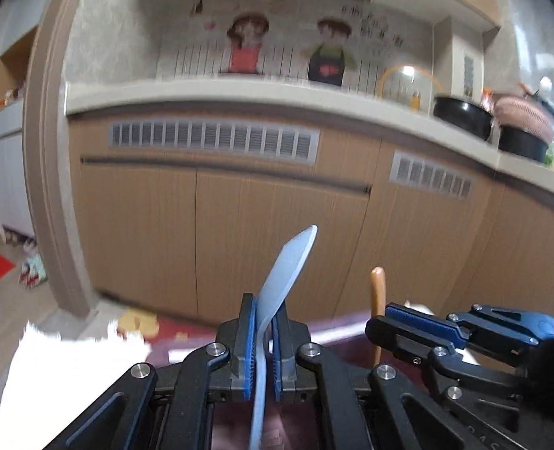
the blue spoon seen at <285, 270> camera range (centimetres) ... 11
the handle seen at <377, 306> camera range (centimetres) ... 13
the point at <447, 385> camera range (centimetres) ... 7
